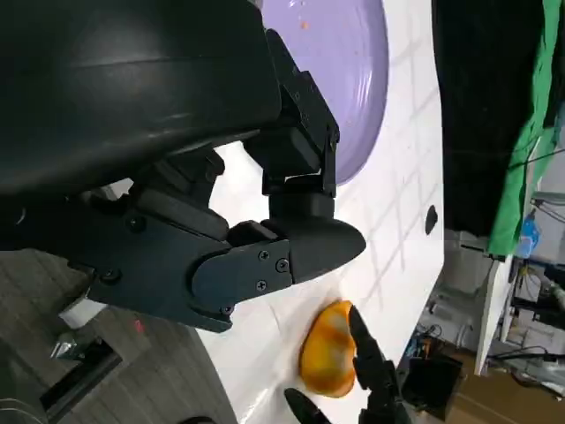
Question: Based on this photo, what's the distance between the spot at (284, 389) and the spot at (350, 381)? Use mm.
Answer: Close to 71 millimetres.

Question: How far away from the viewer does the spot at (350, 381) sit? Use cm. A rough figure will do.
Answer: It's roughly 37 centimetres from the lens.

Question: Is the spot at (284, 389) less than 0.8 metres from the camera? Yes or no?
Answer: yes

